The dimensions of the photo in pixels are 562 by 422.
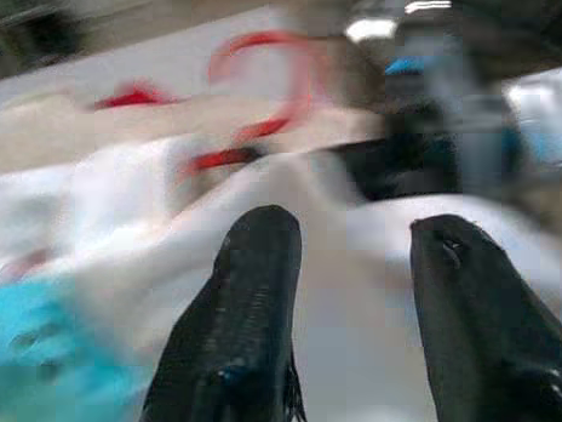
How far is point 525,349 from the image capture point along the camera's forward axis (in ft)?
0.196

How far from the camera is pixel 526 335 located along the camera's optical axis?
0.201 feet

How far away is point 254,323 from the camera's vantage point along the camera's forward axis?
0.066 metres

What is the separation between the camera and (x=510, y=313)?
2.54 inches

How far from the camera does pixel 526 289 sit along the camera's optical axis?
7.0 cm

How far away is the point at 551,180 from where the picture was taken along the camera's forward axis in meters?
0.211

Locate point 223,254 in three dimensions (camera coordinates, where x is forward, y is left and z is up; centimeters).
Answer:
(8.0, 0.9, -0.7)

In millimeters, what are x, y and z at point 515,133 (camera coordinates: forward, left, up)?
(206, -102, 33)

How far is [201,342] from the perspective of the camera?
0.206 ft

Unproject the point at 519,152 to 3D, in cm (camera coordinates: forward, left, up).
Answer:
(20.6, -10.4, 2.5)

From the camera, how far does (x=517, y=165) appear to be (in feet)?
0.681

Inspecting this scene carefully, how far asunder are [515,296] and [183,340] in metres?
0.046

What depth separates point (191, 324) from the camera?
0.066 metres
